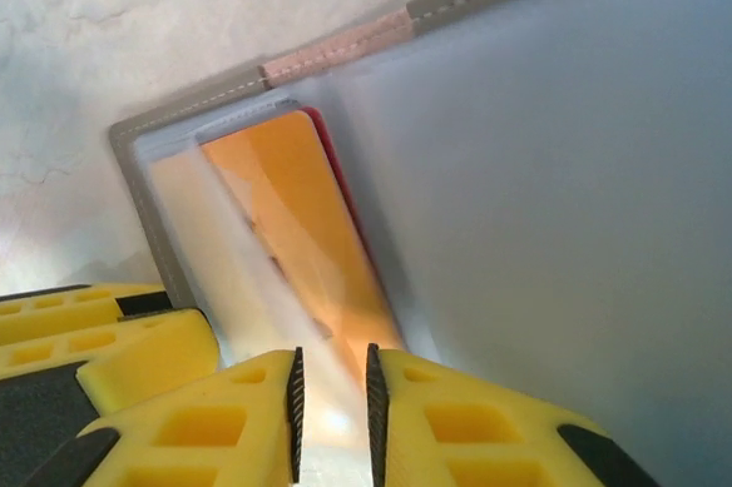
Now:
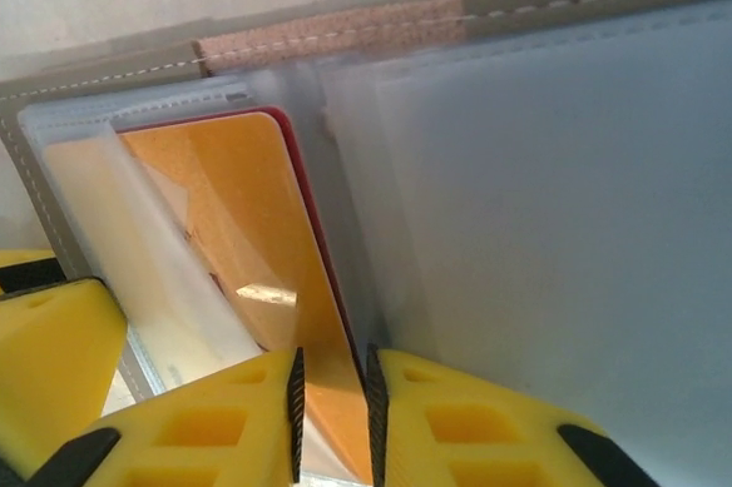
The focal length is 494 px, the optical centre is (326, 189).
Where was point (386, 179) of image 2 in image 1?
[401, 170]
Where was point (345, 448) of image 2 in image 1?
hidden
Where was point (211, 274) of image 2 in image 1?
[272, 258]
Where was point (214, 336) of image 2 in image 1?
[273, 320]
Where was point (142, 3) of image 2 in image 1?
[212, 50]
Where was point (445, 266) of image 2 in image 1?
[457, 242]
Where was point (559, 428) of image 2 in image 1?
on the gripper
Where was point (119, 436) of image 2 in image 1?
on the gripper
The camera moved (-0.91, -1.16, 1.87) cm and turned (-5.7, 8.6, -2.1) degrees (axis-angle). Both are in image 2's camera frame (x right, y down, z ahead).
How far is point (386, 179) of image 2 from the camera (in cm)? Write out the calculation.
Match in image 1: (401, 170)
Lens distortion: small
Without the rotation = (401, 170) rotated by (5.7, -8.6, 2.1) degrees = (328, 122)
Disparity in x = 328 - 386 = -58 px
Pixels from centre = 328 - 326 = 2 px
Depth = (focal length × move right - pixels from centre × move ahead) / disparity = (494 × (-0.91) - 2 × 1.87) / (-58) = (-449.54 - 3.74) / (-58) = -453.28 / (-58) = 7.8 cm
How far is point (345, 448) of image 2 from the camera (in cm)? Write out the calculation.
Match in image 1: hidden, so can't triangulate
Depth by eye ≈ 10.8 cm
